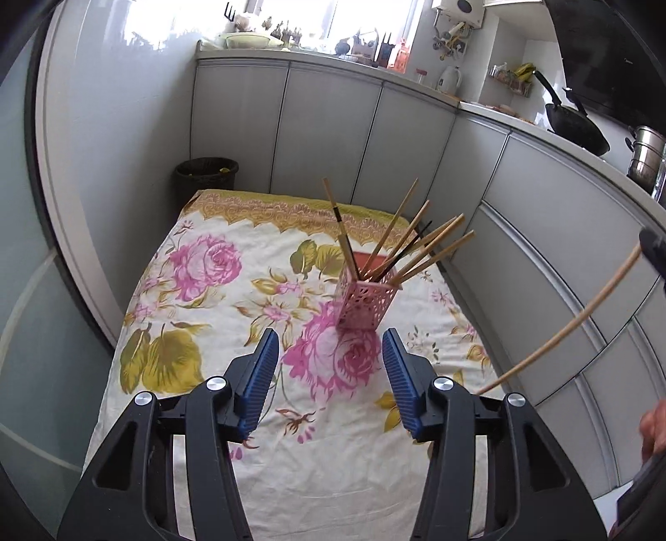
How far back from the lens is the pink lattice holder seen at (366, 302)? 0.362 metres
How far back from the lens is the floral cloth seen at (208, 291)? 0.383 metres
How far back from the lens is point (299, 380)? 0.311 metres
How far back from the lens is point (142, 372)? 0.244 metres
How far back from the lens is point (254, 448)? 0.226 metres
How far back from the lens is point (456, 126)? 0.994 metres
